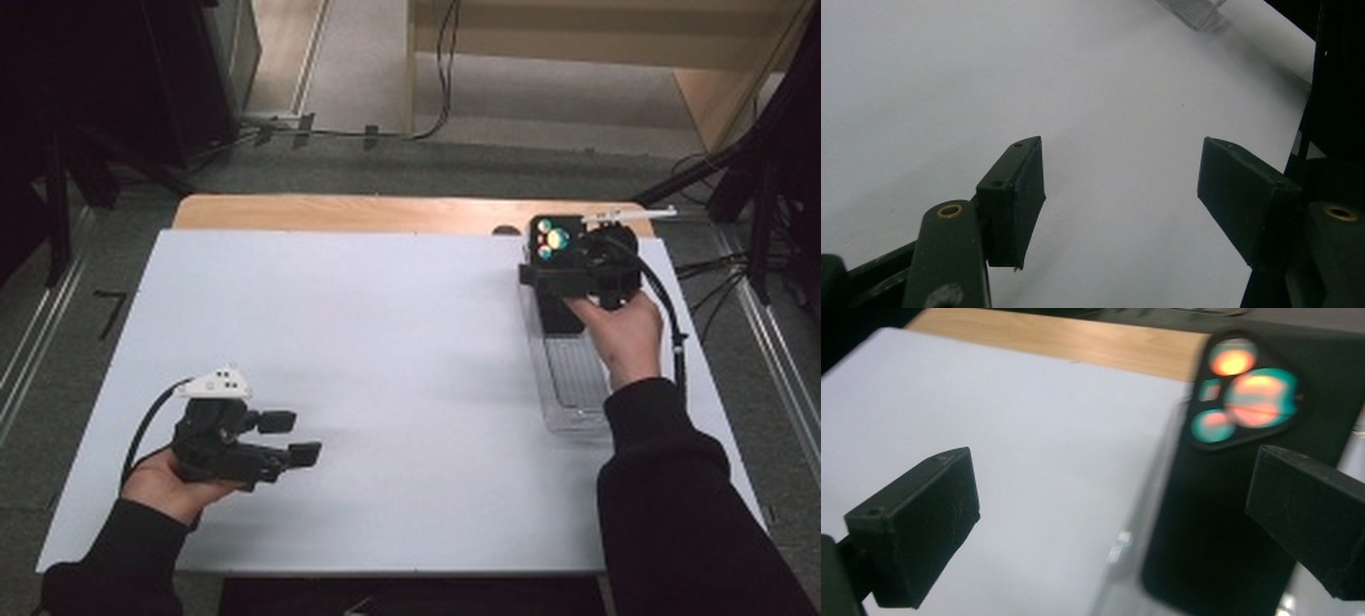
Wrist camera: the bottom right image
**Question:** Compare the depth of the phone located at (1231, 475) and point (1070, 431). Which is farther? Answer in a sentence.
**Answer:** Of the pair the phone located at (1231, 475) and point (1070, 431), the one farther out is point (1070, 431).

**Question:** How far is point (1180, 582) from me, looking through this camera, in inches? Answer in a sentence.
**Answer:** Point (1180, 582) is at a depth of 6.7 in.

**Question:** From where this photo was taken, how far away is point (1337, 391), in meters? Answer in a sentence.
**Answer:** Relative to the camera, point (1337, 391) sits at a depth of 0.131 m.

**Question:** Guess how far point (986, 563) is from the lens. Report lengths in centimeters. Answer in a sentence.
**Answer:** The range from the camera to point (986, 563) is 22.1 cm.

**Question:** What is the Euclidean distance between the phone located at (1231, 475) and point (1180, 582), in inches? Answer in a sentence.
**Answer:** The segment joining the phone located at (1231, 475) and point (1180, 582) has a length of 2.9 in.

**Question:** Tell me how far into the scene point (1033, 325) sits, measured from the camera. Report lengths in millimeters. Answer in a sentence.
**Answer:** The camera is separated from point (1033, 325) by 420 mm.

